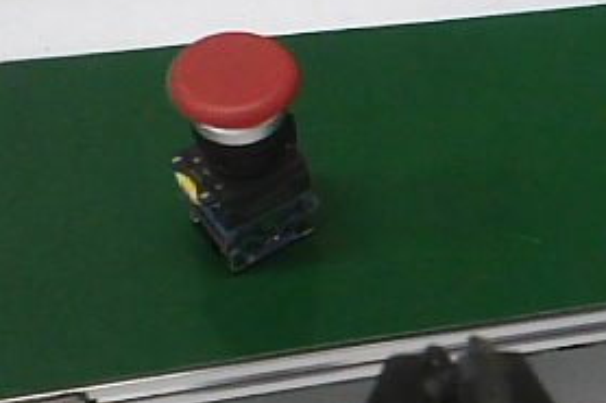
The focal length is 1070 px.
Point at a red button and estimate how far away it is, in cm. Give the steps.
Pixel: (236, 79)
Edges: (168, 80), (297, 80)
Span in pixels = 297 - 168 = 129 px
Real span ~ 3.7 cm
Distance from the camera = focal length * real span / span in pixels = 1070 * 3.7 / 129 = 30.7 cm
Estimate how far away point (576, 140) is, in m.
0.405
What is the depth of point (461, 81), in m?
0.423
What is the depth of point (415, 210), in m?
0.378
